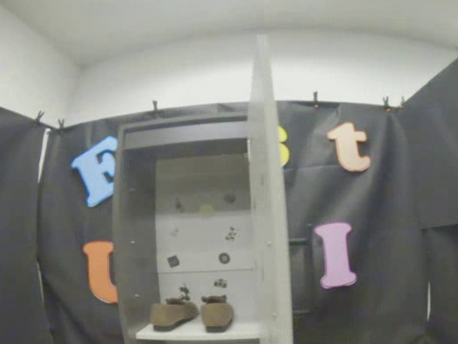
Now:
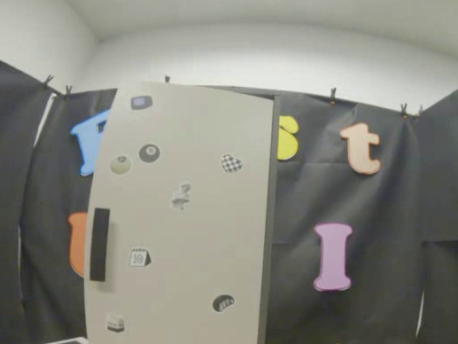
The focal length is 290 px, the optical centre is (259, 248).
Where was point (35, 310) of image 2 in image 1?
[64, 337]
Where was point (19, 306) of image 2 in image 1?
[48, 335]
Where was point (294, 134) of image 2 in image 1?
[284, 142]
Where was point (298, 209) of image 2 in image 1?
[297, 214]
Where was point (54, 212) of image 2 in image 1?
[68, 244]
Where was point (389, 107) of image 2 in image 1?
[372, 103]
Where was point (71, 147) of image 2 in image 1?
[74, 180]
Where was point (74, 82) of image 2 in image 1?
[65, 115]
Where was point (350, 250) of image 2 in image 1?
[351, 246]
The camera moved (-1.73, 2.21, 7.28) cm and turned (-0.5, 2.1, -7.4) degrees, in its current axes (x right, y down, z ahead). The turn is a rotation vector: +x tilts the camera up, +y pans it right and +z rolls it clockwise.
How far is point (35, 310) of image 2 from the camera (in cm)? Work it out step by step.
Match in image 1: (64, 337)
Lens distortion: too large to triangulate
Estimated depth: about 98.0 cm
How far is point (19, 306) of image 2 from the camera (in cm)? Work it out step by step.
Match in image 1: (48, 335)
Lens distortion: too large to triangulate
Estimated depth: about 94.1 cm
